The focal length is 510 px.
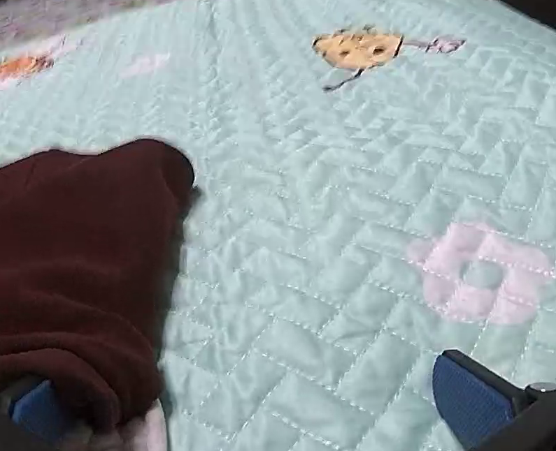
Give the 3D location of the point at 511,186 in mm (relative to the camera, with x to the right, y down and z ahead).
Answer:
(96, -16, 200)

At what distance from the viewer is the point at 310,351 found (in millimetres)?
155

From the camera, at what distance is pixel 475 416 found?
0.338ft

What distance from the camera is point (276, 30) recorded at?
0.44m

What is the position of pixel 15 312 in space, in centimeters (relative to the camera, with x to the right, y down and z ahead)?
(-8.1, 2.7, 14.7)

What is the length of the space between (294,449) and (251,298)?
6.1 cm

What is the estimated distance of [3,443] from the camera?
6.7 centimetres

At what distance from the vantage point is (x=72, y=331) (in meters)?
0.15

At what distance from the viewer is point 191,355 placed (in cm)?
16.0

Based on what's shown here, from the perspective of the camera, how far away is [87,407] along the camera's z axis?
11.9 cm

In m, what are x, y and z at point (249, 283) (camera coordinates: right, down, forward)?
(-0.010, 0.020, 0.184)

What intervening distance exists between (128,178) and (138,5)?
0.59 meters

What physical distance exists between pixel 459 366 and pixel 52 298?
11.9 cm

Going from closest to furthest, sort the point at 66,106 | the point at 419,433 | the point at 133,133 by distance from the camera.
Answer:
the point at 419,433
the point at 133,133
the point at 66,106

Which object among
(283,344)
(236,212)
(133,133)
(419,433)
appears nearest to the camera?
(419,433)

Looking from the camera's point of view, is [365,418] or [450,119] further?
[450,119]

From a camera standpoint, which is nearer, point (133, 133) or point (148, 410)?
point (148, 410)

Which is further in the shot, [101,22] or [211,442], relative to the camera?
[101,22]

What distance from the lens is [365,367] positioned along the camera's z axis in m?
0.15

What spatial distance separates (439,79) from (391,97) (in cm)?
3.6

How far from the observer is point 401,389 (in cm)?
13.8

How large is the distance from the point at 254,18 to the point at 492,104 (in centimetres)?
29.7

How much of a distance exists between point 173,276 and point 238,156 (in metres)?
0.09
